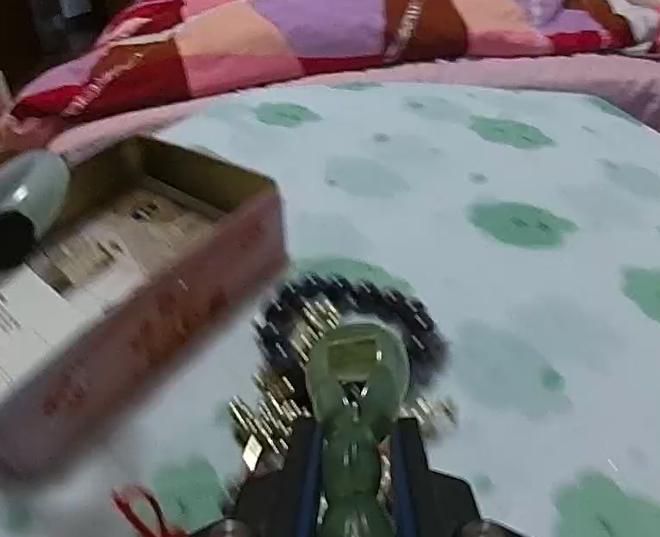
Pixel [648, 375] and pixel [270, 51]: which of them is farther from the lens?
pixel [270, 51]
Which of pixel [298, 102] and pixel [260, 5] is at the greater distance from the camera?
pixel [260, 5]
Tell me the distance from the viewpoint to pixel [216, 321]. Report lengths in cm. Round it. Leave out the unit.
27
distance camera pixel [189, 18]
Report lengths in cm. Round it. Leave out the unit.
107
